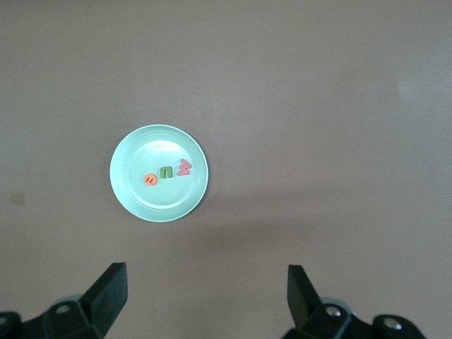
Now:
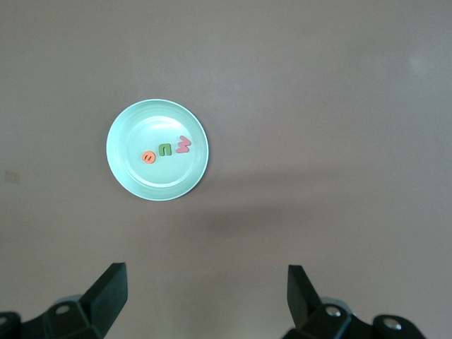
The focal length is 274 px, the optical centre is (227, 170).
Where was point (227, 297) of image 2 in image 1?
[227, 319]
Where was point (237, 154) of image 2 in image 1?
[236, 176]
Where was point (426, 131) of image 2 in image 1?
[417, 152]
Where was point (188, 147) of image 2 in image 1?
[188, 169]
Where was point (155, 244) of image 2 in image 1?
[156, 265]
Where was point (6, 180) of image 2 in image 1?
[11, 202]
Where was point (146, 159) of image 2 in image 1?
[148, 182]
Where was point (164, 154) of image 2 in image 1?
[166, 176]
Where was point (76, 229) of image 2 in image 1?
[78, 251]
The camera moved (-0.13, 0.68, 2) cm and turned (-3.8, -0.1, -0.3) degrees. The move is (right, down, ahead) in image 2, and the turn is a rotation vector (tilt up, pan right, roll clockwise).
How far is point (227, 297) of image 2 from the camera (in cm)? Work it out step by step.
In image 1: (227, 319)
Lens distortion: small
With the camera's turn undone = (227, 319) rotated by (3.8, 0.1, 0.3) degrees = (227, 296)
Disparity in y = 296 - 297 = -1 px, too small to triangulate
Depth: about 60.2 cm
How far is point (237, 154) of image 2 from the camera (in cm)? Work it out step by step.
In image 1: (236, 176)
Lens distortion: small
With the camera's turn undone = (236, 176) rotated by (3.8, 0.1, 0.3) degrees = (237, 158)
Disparity in y = 158 - 154 = 4 px, too small to triangulate
Depth: about 55.7 cm
